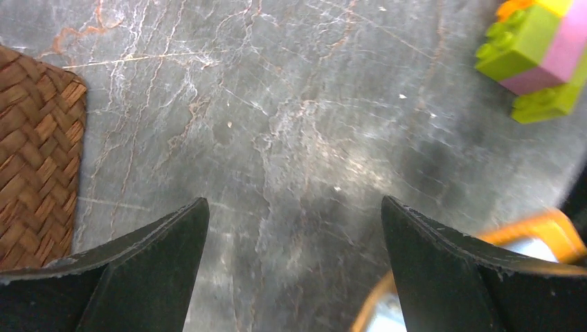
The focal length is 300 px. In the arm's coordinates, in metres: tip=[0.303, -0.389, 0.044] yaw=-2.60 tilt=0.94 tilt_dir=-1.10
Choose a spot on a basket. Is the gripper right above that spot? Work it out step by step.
Basket: pixel (43, 90)
Spot straight below the gripper: (290, 200)
Error right in the image ~ -0.116 m
Error up in the image ~ 0.055 m
Image right, in the arm's axes = (cos(yaw), sin(yaw)) = (cos(-2.60), sin(-2.60)) = (-0.857, -0.516)
Image up, in the arm's axes = (-sin(yaw), cos(yaw)) = (0.516, -0.857)
Move = error right * image right + error up * image up = -0.116 * (-0.857, -0.516) + 0.055 * (0.516, -0.857) = (0.128, 0.013) m
Goal = tip + move = (0.303, -0.389) + (0.128, 0.013) = (0.431, -0.376) m
Distance to move = sqrt(0.128**2 + 0.013**2) = 0.129 m
Lined up (within 0.02 m)? 0.129 >= 0.02, so no
